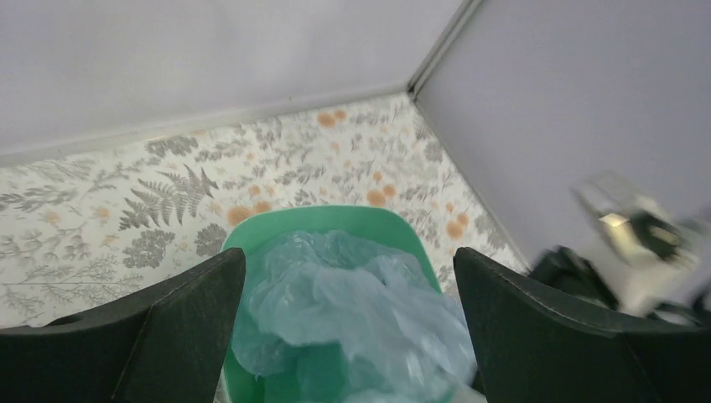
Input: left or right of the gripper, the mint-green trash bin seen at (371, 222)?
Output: Right.
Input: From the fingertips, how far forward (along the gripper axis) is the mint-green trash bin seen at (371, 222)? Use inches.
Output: 6.0 in.
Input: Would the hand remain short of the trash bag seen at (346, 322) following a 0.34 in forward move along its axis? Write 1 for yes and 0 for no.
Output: 1
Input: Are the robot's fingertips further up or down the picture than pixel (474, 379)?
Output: Up.
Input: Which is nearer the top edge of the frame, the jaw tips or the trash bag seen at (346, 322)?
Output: The jaw tips.
